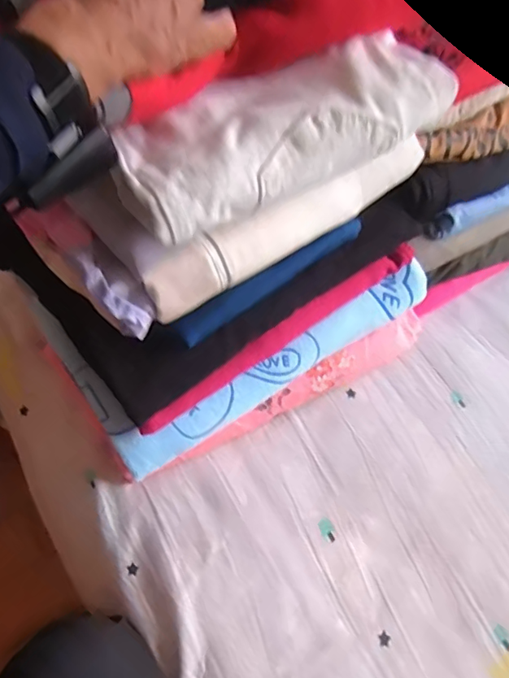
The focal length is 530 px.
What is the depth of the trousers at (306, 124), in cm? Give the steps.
Edges: (121, 201), (442, 63)
Physical size ≈ 25.6 cm
Size in the image = √((442 - 121)² + (201 - 63)²) = 349 px
Depth = focal length × physical size / size in the image = 530 × 25.6 / 349 = 38.9 cm
